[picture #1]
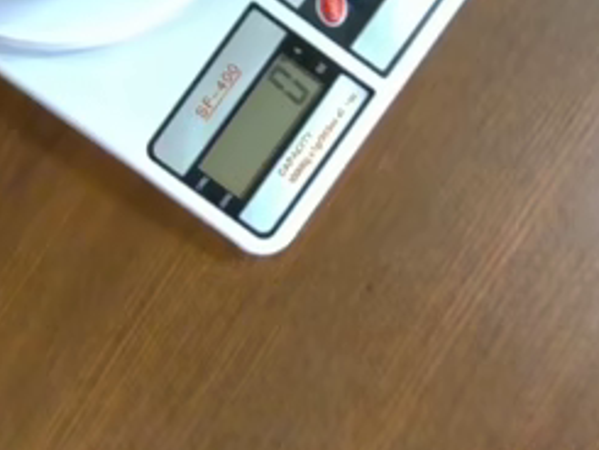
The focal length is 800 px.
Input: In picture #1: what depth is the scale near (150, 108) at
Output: About 11.1 in
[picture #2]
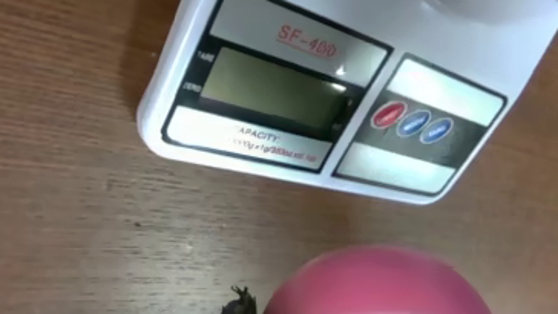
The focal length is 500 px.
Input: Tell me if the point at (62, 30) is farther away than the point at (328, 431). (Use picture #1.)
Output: No
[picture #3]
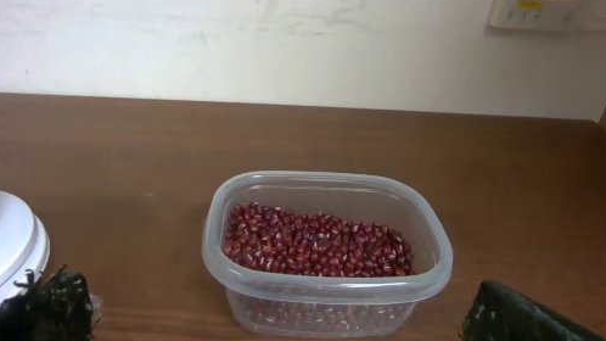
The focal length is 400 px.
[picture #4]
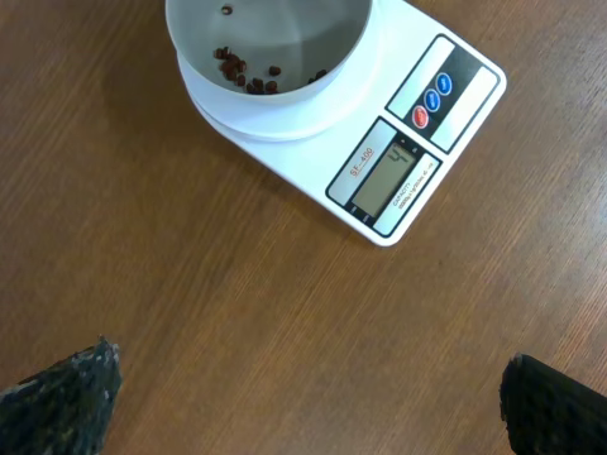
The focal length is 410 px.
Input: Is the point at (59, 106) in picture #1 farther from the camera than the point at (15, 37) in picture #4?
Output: No
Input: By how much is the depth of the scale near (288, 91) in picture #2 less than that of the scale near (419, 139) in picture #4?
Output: 4.5 in
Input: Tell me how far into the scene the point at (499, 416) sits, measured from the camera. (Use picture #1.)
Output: About 12.4 in
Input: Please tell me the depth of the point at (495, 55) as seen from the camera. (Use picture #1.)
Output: About 12.7 in
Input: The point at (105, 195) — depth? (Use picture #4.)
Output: About 12.9 in
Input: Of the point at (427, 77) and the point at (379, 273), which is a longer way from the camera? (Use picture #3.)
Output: The point at (427, 77)
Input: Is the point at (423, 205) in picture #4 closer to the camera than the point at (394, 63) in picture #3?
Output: Yes
